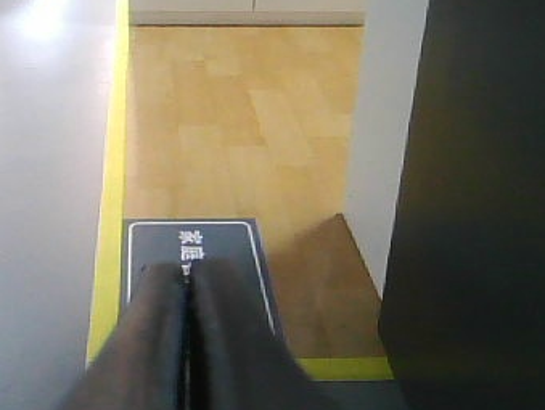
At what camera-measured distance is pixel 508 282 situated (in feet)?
3.289

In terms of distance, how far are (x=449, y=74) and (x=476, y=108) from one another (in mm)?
107

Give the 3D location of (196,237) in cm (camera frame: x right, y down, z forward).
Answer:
(-16.8, 7.3, 178.8)

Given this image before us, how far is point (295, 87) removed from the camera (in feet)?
8.534

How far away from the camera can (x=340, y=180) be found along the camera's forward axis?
6.818ft

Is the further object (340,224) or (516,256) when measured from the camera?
(340,224)

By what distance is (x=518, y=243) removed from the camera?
0.976m

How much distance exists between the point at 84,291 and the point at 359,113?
2.314 ft

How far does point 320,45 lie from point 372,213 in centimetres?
140.1

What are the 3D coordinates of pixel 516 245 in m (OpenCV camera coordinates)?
(0.278, 0.043, 0.981)

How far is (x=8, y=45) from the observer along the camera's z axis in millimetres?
2751

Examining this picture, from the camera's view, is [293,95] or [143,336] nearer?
[143,336]

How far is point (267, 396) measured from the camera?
0.275 feet

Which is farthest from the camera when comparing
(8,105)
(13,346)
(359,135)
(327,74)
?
(327,74)

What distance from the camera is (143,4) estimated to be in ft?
10.264

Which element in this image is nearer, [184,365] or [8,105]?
[184,365]

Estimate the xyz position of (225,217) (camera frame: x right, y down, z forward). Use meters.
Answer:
(-0.109, 0.032, 1.874)

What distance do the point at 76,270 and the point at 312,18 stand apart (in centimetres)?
194.7

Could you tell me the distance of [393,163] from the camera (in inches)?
61.94

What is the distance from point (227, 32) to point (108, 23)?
0.469 meters

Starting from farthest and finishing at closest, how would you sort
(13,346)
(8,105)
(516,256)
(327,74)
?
(327,74), (8,105), (13,346), (516,256)

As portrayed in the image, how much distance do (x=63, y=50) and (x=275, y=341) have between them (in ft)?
9.253

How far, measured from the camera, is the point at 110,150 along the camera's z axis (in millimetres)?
2083
